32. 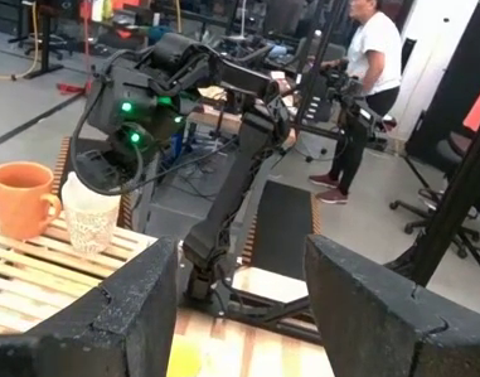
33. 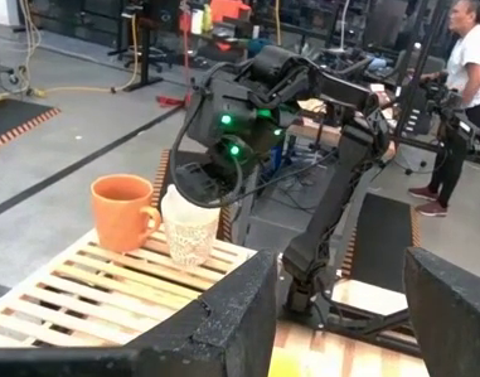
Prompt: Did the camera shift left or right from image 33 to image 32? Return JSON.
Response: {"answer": "right"}

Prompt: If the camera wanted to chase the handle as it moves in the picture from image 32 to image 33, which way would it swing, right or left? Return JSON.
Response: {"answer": "right"}

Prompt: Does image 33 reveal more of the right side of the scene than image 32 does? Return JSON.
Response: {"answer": "no"}

